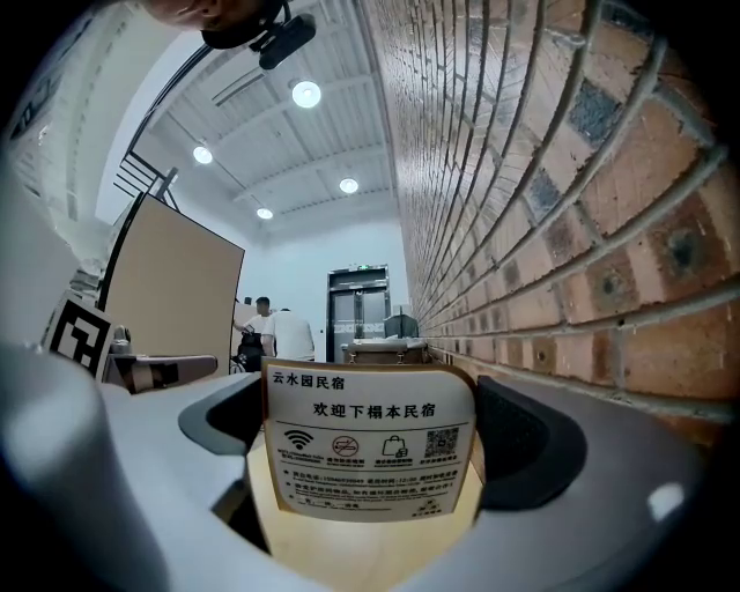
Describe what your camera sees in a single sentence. A gripper holds a sign with Chinese text and icons beside a brick wall, in a bright room with people and a dark double door in the background.
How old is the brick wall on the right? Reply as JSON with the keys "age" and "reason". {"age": null, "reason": "I can't tell the wall's age from a photo."}
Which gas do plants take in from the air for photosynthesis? Carbon dioxide
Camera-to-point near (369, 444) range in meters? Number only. 0.07
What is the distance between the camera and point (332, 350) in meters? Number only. 4.67
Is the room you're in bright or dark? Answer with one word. Bright
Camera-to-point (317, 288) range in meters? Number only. 5.03
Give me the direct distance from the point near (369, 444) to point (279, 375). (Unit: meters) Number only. 0.06
